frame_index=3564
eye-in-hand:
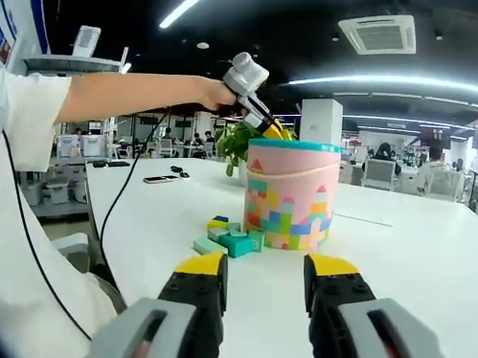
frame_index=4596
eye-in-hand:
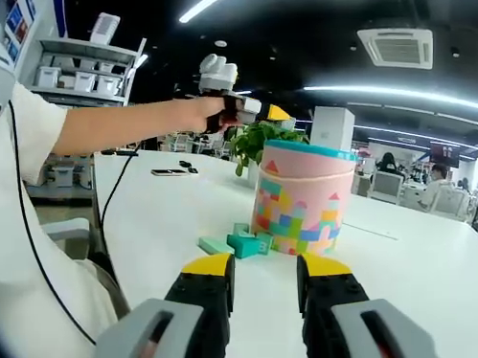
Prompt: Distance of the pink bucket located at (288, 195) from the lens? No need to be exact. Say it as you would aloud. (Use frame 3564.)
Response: Thirty-four centimetres.

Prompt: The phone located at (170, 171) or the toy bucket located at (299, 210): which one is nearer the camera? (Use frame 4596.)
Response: The toy bucket.

